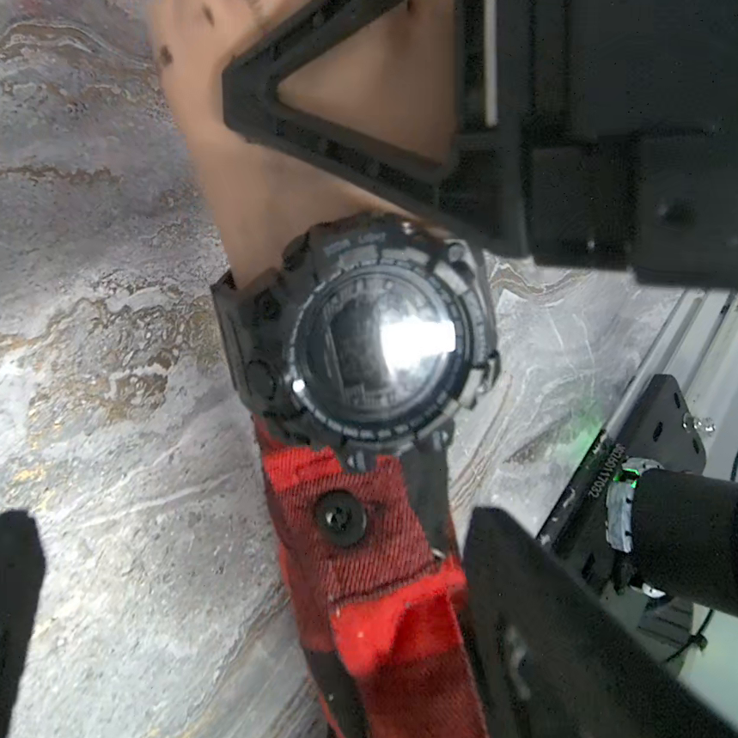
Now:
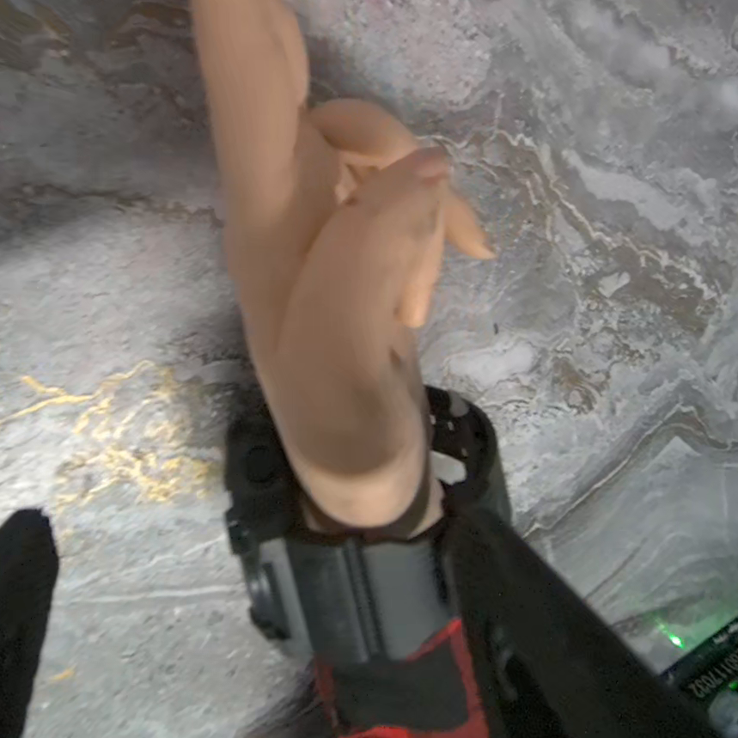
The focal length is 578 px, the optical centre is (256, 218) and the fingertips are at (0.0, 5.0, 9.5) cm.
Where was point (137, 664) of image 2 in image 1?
[135, 580]
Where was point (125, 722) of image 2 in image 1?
[138, 641]
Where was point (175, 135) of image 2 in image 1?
[65, 117]
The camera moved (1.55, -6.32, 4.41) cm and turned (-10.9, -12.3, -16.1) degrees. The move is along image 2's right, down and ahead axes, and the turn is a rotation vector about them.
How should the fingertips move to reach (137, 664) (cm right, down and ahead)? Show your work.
In image 1: (135, 580)
Lens distortion: small
Without the rotation = (135, 580) rotated by (10.9, 12.3, 16.1) degrees = (195, 409)
Disparity in y = 409 - 664 = -255 px
Pixels from centre = 409 - 218 = 191 px
Depth = (focal length * move down - pixels from centre * move ahead) / disparity = (578 * (-6.32) - 191 * 4.41) / (-255) = (-3652.96 - 842.31) / (-255) = -4495.27 / (-255) = 17.6 cm
Right of the camera ~ -3.6 cm
Down from the camera ~ 12.8 cm
From the fingertips = (right, down, depth) - fingertips = (-3.6, 12.8, 17.6) - (0.0, 5.0, 9.5) = (-3.6, 7.8, 8.1) cm
Would closing now pinch that exact spot? no
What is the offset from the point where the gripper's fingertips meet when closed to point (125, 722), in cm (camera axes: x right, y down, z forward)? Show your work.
In image 1: (138, 641)
Lens distortion: small
Without the rotation = (138, 641) rotated by (10.9, 12.3, 16.1) degrees = (185, 456)
Disparity in y = 456 - 722 = -266 px
Pixels from centre = 456 - 218 = 238 px
Depth = (focal length * move down - pixels from centre * move ahead) / disparity = (578 * (-6.32) - 238 * 4.41) / (-266) = (-3652.96 - 1049.58) / (-266) = -4702.54 / (-266) = 17.7 cm
Right of the camera ~ -4.0 cm
Down from the camera ~ 14.5 cm
From the fingertips = (right, down, depth) - fingertips = (-4.0, 14.5, 17.7) - (0.0, 5.0, 9.5) = (-4.0, 9.5, 8.2) cm
Would closing now pinch that exact spot? no
